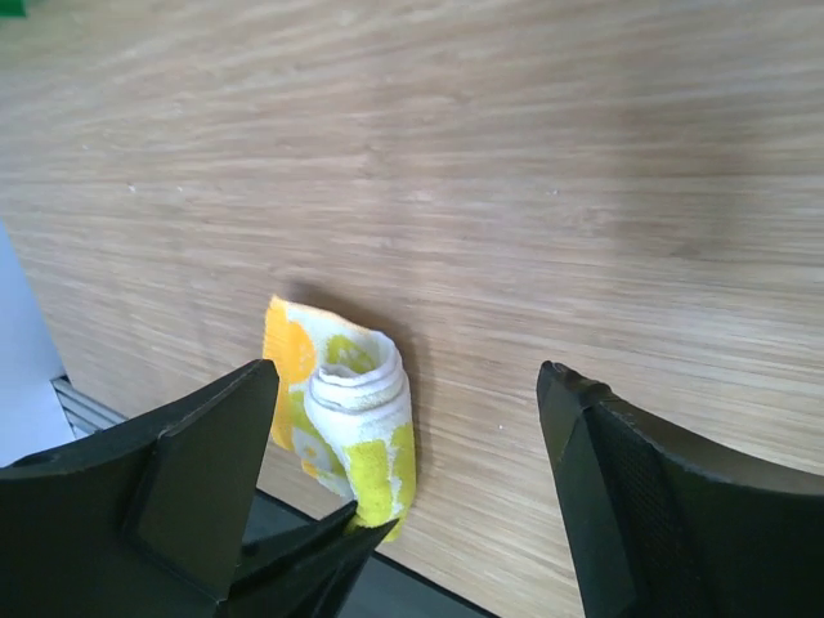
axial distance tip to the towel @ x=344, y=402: 0.04 m.
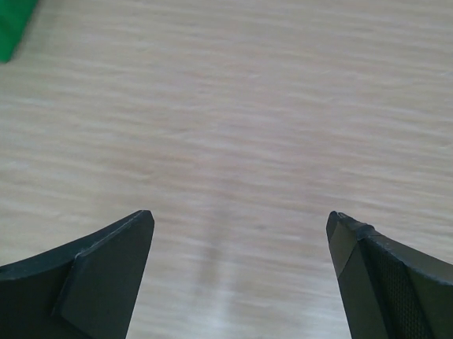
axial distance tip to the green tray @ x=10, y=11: 0.34 m.
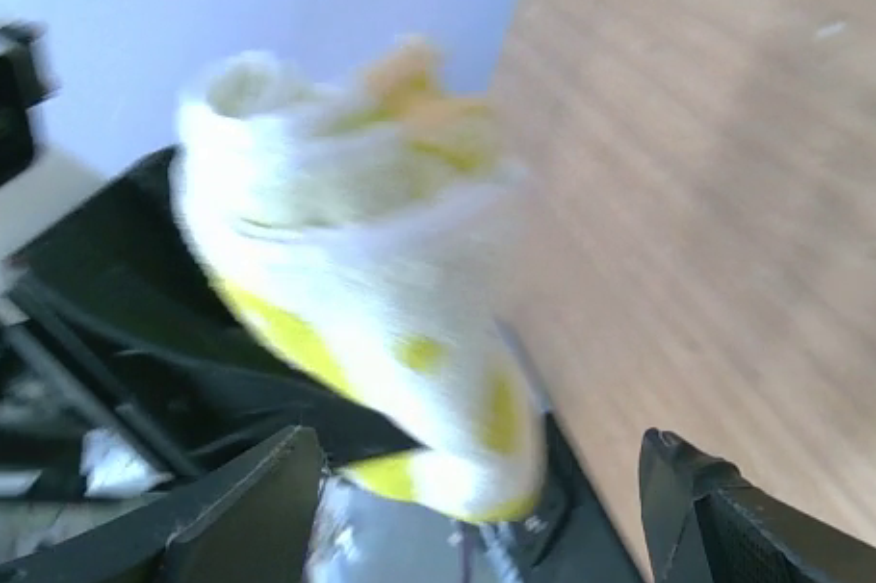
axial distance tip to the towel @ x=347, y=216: 0.04 m.
